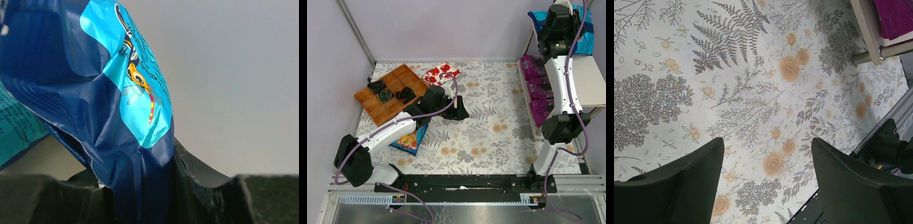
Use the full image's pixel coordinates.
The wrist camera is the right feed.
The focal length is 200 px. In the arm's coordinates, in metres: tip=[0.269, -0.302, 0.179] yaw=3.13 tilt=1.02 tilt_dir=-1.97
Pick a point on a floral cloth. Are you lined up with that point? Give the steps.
Floral cloth: pixel (643, 93)
Spot straight below the gripper: (709, 130)
Error right in the picture: about -0.083 m
Error up in the picture: about 0.048 m
Picture right, in the arm's axes = (cos(yaw), sin(yaw)) = (cos(3.13), sin(3.13)) = (-1.000, 0.012)
Picture up, in the arm's axes = (-sin(yaw), cos(yaw)) = (-0.012, -1.000)
Move = error right * picture right + error up * picture up = -0.083 * (-1.000, 0.012) + 0.048 * (-0.012, -1.000) = (0.082, -0.049) m
Target = tip + move = (0.269, -0.302) + (0.082, -0.049) = (0.351, -0.351) m
Length of the move = sqrt(0.082^2 + (-0.049)^2) = 0.096 m
Lined up (within 0.02 m)? 0.096 >= 0.02, so no
